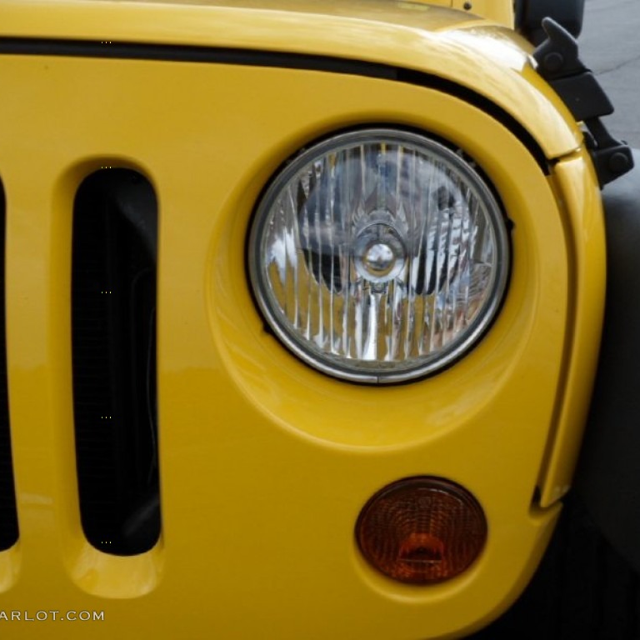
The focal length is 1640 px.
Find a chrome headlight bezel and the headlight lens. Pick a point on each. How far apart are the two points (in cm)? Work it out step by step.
Chrome headlight bezel: pixel (381, 251), depth ≈ 110.2 cm
Headlight lens: pixel (380, 254), depth ≈ 110.2 cm
Gap in the image plane ≈ 0.2 cm
Depth gap = 110.2 − 110.2 = 0.0 cm
Straight-line distance = √(gap in the image plane² + depth gap²) = √(0.2² + 0.0²) = 0.2 cm
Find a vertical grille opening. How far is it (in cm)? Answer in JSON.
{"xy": [116, 360], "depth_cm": 114.6}
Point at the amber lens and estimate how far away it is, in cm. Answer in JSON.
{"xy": [422, 531], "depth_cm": 111.9}
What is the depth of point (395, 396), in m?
1.116
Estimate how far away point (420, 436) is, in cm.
109.1
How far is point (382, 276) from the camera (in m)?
1.107
